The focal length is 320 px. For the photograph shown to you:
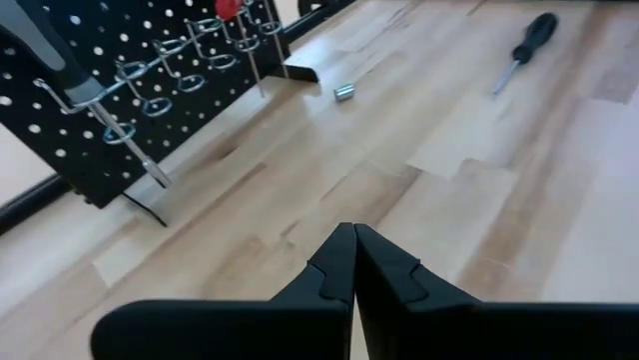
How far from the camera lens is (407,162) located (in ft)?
0.977

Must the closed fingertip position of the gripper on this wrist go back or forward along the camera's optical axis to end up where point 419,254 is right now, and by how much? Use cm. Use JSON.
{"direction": "forward", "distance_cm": 12.3}

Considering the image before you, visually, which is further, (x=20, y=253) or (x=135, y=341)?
(x=20, y=253)

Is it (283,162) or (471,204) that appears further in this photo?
(283,162)

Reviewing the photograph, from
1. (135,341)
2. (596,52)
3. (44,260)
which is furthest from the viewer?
(596,52)

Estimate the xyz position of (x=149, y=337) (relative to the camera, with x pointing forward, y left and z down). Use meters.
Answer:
(0.035, 0.019, 0.017)

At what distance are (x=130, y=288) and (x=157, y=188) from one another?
0.396 feet

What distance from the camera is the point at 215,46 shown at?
0.351 metres

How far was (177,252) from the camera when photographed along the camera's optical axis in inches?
11.13

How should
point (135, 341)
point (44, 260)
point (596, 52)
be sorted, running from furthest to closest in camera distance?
point (596, 52)
point (44, 260)
point (135, 341)

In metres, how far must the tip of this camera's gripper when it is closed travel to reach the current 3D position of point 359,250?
0.025

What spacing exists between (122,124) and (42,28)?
0.101 metres

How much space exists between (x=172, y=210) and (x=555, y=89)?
40.5 cm

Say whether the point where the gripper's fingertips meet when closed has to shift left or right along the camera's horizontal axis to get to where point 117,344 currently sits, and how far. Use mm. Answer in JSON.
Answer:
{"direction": "left", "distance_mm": 33}

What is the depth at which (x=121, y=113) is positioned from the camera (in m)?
0.297

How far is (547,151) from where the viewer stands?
0.271m

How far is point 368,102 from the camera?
379mm

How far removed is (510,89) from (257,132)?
0.930ft

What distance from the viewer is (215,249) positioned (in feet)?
0.906

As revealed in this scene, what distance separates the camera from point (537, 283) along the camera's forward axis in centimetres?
20.1

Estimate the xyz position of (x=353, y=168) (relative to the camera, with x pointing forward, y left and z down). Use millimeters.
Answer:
(308, -30, -14)

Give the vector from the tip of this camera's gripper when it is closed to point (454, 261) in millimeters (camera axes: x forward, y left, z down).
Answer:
(114, -81, 35)

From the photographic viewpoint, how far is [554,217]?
229mm

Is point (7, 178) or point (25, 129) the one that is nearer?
point (25, 129)

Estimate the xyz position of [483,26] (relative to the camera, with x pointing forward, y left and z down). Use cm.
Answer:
(44.4, -22.3, -21.7)

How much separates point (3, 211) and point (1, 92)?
8.00 inches

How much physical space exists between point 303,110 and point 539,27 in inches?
11.38
